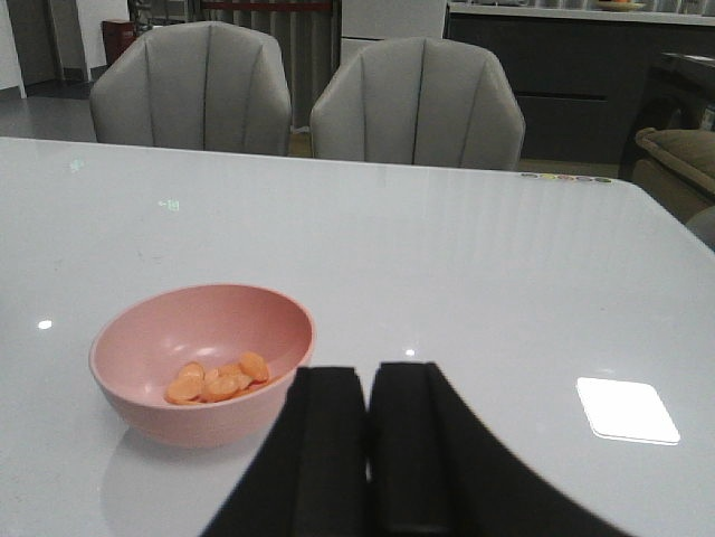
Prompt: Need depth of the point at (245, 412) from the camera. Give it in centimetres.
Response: About 30.2 cm.

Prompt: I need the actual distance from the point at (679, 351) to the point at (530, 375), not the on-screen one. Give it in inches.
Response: I'd say 5.6 in.

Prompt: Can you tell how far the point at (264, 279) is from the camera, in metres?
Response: Its depth is about 0.539 m.

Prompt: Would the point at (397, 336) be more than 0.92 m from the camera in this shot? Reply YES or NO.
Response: NO

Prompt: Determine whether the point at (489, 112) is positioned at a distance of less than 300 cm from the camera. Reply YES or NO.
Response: YES

